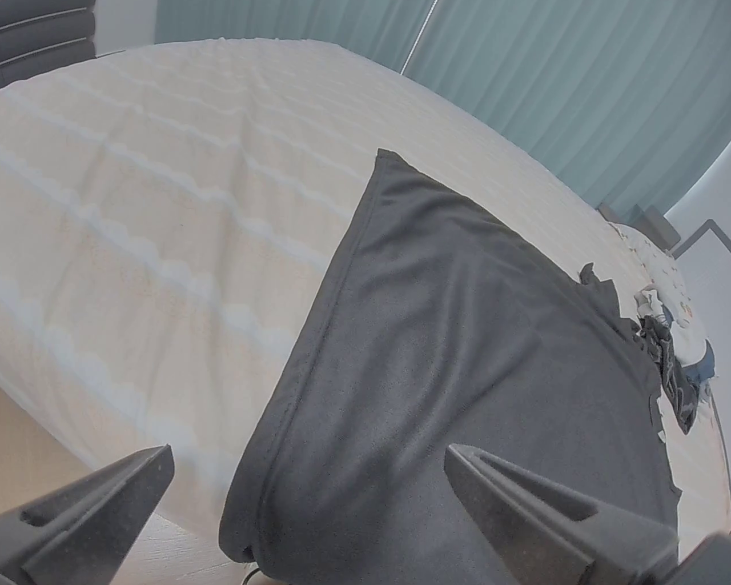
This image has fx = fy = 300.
Q: how far is it the surface at (418, 78) to the surface at (547, 443)
(in centimetres)
A: 166.1 centimeters
Q: What's the distance between the surface at (277, 388) and the surface at (532, 238)? (in centimetres)
A: 49.1 centimeters
Q: The surface at (277, 388) — depth? (in centimetres)
A: 14.9 centimeters
Q: What's the additional depth of the surface at (418, 78) compared with the surface at (547, 443)? (in centimetres)
A: 113.5 centimeters
Q: What's the camera depth reading for the surface at (434, 105)? (in centimetres)
A: 88.5 centimeters
Q: Is the separation between the surface at (465, 392) and the camera under 40 centimeters?
A: Yes
Q: Let me know the depth of the surface at (532, 238). (in centimetres)
A: 48.2 centimeters
